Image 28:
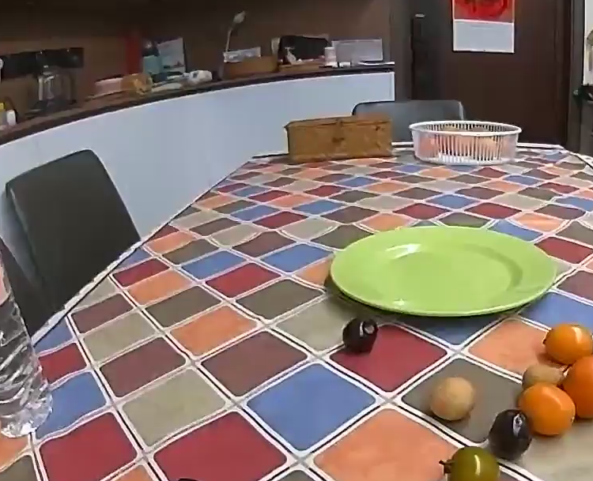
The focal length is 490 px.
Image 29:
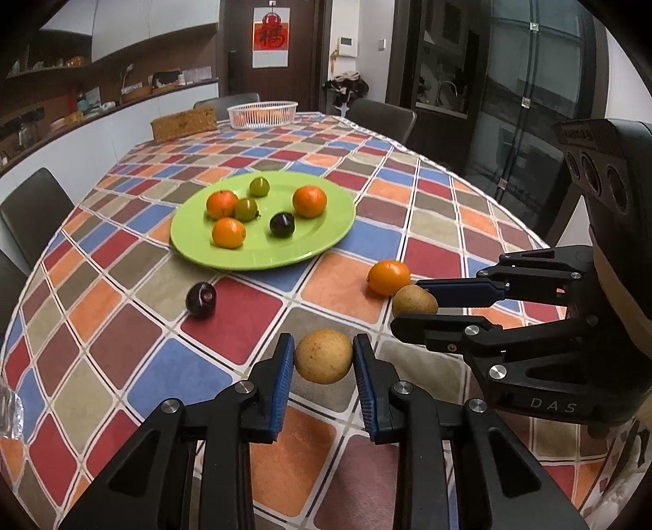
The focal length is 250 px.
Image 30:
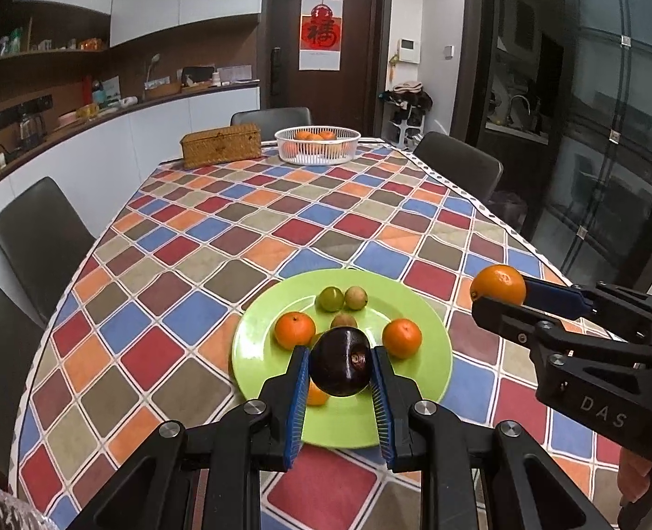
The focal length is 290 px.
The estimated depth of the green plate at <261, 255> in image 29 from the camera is two hundred twenty-four millimetres.
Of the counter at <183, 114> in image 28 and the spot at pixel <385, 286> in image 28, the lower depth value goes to the spot at pixel <385, 286> in image 28.
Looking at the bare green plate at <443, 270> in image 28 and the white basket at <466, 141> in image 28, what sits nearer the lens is the bare green plate.
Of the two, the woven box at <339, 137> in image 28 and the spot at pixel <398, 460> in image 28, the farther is the woven box at <339, 137> in image 28.
